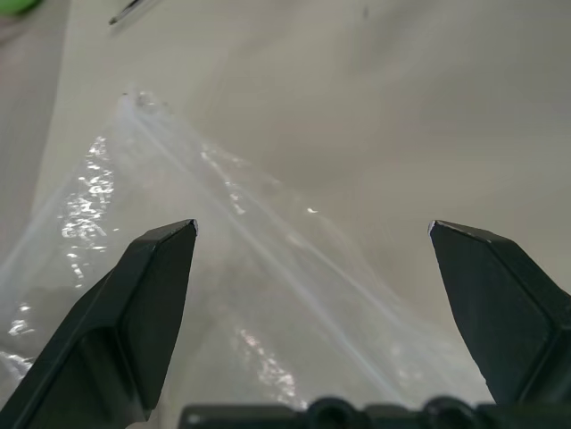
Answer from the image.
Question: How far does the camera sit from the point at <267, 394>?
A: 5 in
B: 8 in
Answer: A

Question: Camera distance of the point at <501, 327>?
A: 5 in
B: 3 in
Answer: B

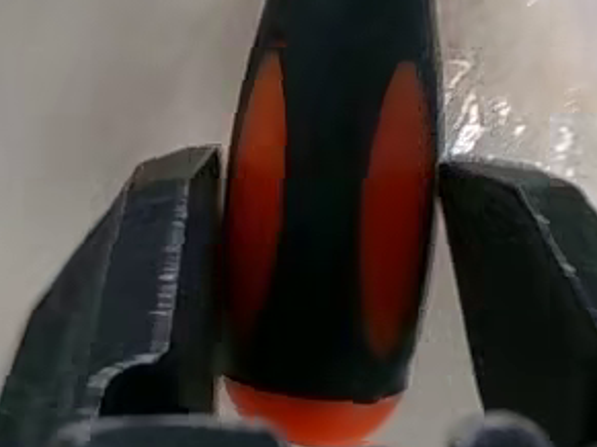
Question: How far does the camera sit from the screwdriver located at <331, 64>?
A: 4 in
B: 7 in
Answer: A

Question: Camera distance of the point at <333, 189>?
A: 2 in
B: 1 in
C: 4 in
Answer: C

